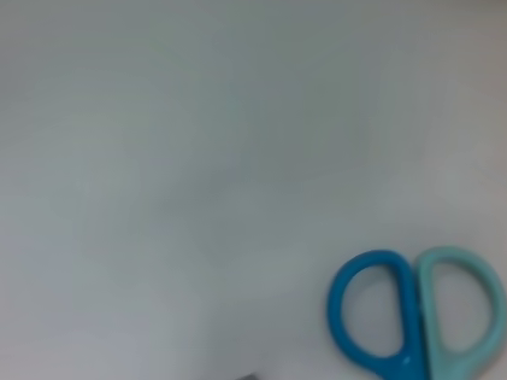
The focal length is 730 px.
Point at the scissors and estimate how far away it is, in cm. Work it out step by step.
Pixel: (428, 376)
Edges: (332, 337), (506, 337)
Apparent span = 506 − 332 = 174 px
Physical span ≈ 5.0 cm
Distance from the camera = focal length × physical span ÷ apparent span = 730 × 5.0 ÷ 174 = 21.0 cm
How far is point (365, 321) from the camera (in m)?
0.22
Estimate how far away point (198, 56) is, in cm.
24.1
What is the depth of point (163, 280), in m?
0.22
